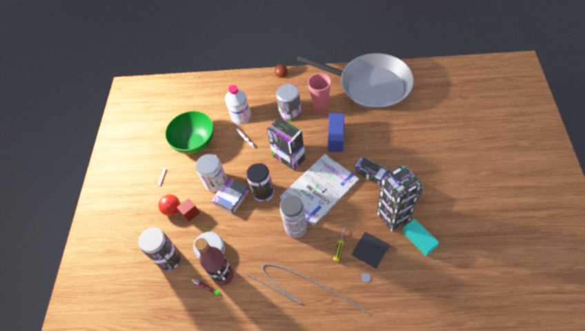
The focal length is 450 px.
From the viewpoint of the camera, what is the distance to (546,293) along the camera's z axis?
44.66 inches

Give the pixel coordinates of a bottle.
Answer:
(238, 105)

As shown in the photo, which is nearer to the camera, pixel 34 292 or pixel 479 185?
pixel 479 185

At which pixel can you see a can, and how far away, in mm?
[260, 182], 1249 mm

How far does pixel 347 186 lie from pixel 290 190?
170 millimetres

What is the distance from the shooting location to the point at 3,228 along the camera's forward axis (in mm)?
2349

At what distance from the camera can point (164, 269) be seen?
1246mm

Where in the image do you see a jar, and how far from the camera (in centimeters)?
[293, 216], 115.7 centimeters

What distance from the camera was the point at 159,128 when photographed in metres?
1.537

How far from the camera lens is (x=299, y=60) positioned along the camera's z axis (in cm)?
155.5

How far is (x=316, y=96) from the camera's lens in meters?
1.447

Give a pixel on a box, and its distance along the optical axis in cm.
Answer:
(398, 196), 109.0 cm

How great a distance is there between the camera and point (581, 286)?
113.5 centimetres

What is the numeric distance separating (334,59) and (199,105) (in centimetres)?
140.0

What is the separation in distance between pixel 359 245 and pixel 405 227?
0.135 m

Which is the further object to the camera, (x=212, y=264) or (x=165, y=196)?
(x=165, y=196)

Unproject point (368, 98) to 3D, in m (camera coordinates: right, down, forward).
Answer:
(0.256, -0.225, 1.514)

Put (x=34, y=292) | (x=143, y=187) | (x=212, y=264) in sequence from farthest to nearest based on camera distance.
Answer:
(x=34, y=292)
(x=143, y=187)
(x=212, y=264)

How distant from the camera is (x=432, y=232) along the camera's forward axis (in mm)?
1248

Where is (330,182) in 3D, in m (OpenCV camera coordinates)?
(0.116, 0.051, 1.351)

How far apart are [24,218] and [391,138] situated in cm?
200.8
